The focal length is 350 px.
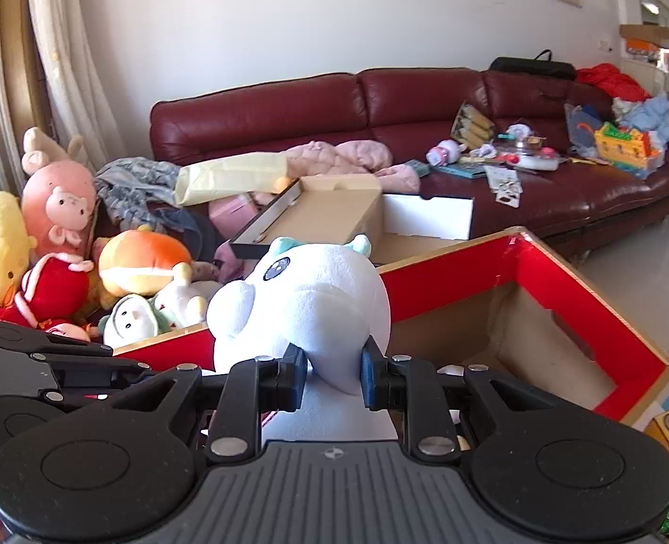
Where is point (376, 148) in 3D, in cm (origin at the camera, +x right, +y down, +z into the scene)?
(16.3, -47.9, 131.8)

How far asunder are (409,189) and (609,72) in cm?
210.0

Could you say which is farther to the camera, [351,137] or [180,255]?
[351,137]

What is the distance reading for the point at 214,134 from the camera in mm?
1230

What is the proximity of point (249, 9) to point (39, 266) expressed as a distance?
1.336 metres

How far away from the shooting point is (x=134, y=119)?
1.271 meters

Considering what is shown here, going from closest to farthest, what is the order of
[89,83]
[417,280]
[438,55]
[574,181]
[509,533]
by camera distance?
[509,533] < [417,280] < [89,83] < [574,181] < [438,55]

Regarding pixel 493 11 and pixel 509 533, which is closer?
pixel 509 533

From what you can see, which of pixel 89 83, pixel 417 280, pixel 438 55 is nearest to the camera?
pixel 417 280

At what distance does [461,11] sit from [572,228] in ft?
4.055

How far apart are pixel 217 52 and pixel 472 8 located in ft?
4.369

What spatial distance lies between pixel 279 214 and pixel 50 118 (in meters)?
1.085

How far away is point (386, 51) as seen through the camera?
1.427m

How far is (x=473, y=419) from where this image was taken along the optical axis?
0.074m

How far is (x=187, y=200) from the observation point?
85.0cm

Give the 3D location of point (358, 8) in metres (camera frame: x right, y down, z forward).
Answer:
(0.110, -1.201, 1.292)

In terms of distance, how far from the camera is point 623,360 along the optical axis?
0.244 metres

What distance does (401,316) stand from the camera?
0.382 metres

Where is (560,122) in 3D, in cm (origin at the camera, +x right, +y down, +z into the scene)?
(127.8, -82.9, 156.8)

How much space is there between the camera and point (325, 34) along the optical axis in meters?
1.322

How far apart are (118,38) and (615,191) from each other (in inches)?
91.32

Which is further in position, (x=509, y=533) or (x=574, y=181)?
(x=574, y=181)

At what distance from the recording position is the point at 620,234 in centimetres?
134.1
